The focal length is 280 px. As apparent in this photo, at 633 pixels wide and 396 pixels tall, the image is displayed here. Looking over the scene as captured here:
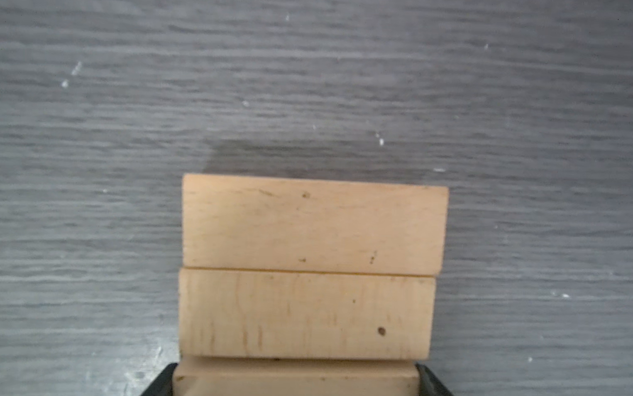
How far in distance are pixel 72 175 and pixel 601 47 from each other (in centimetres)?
17.1

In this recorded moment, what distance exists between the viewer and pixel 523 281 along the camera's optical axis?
0.313 ft

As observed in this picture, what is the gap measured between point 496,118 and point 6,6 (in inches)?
5.95

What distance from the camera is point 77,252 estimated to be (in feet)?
0.29

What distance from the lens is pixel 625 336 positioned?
98mm

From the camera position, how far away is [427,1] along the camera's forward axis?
89 millimetres

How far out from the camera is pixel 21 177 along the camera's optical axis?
0.283 feet

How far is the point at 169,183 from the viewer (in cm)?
8.9

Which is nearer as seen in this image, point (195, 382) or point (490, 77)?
point (195, 382)

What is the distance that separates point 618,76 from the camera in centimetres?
9.3

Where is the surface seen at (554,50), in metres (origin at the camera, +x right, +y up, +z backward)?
(0.075, 0.043, -0.092)

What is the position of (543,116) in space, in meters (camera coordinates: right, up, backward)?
(0.073, 0.024, -0.093)

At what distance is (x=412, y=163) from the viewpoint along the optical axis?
0.301 ft

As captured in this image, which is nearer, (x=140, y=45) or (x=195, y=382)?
(x=195, y=382)

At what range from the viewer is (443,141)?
0.09 meters

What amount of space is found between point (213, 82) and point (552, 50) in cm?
10.6

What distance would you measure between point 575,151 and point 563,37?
34 mm

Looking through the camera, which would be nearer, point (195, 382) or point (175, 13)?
point (195, 382)

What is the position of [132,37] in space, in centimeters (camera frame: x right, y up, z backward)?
(-5.5, 4.5, -8.6)

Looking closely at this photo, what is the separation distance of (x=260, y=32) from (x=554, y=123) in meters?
0.10

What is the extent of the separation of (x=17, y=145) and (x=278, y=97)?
8.2 cm
